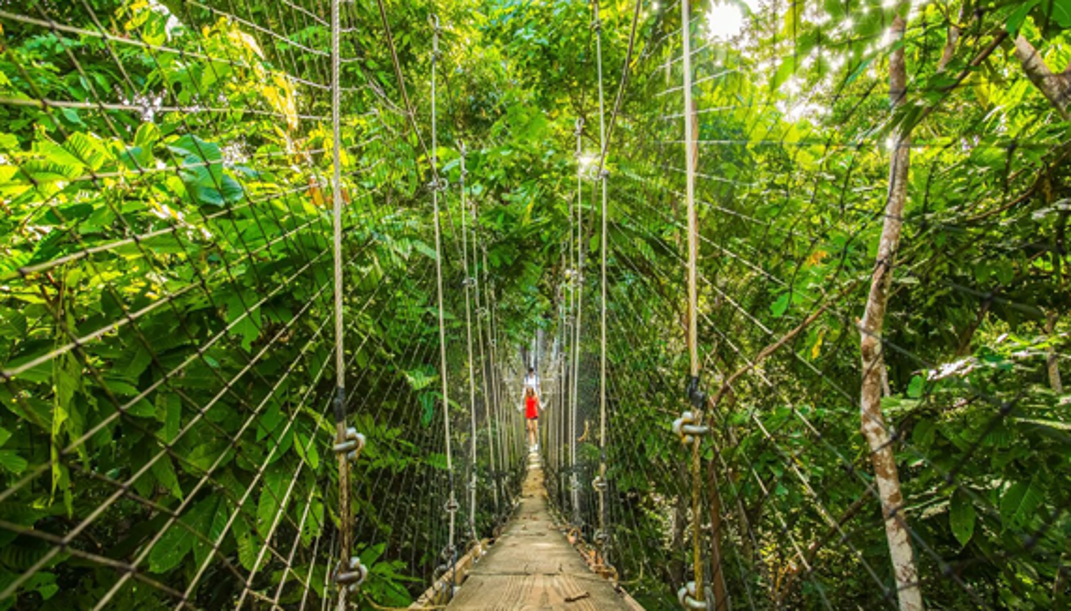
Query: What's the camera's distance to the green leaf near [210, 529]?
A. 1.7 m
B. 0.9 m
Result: A
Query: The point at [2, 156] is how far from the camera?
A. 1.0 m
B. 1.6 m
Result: B
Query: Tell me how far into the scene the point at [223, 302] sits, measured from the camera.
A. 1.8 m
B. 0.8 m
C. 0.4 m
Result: A
